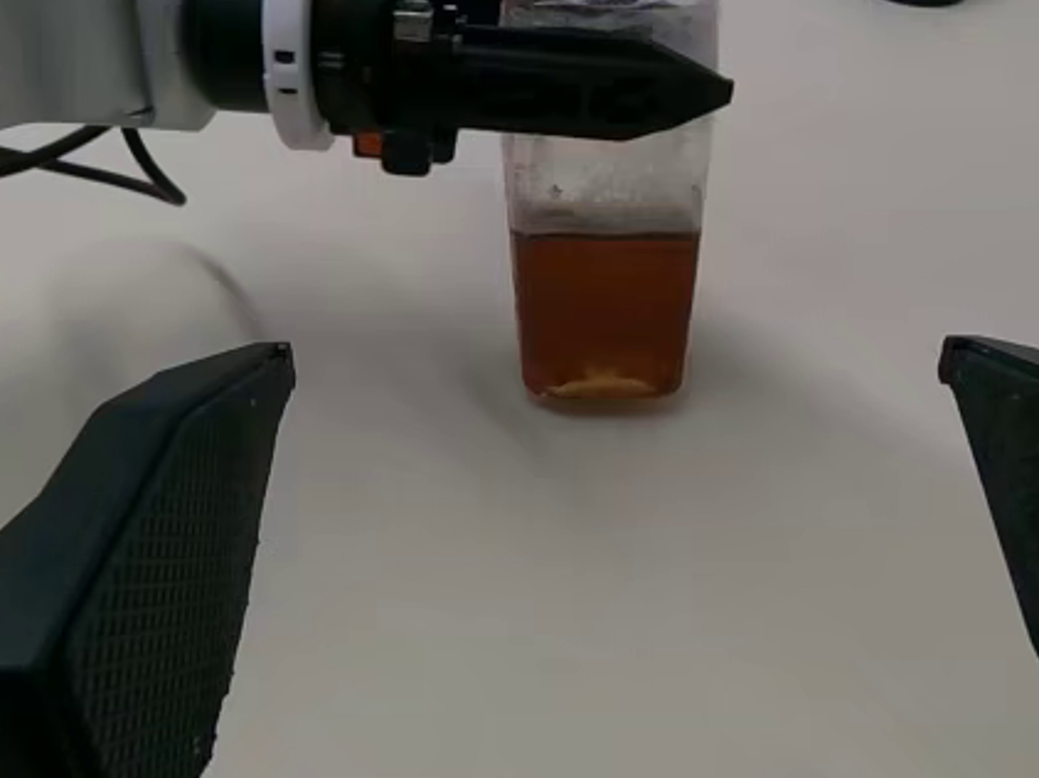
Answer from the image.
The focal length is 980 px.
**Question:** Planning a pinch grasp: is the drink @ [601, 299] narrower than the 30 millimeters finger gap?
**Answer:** No.

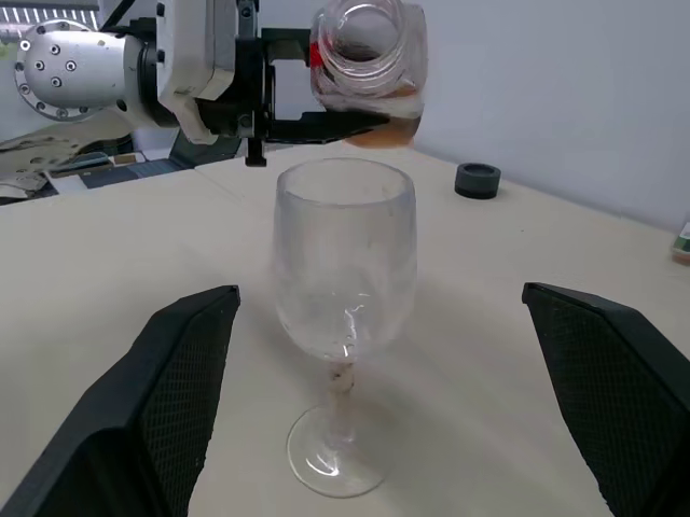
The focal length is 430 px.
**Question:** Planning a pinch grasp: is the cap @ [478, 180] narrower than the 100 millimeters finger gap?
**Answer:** Yes.

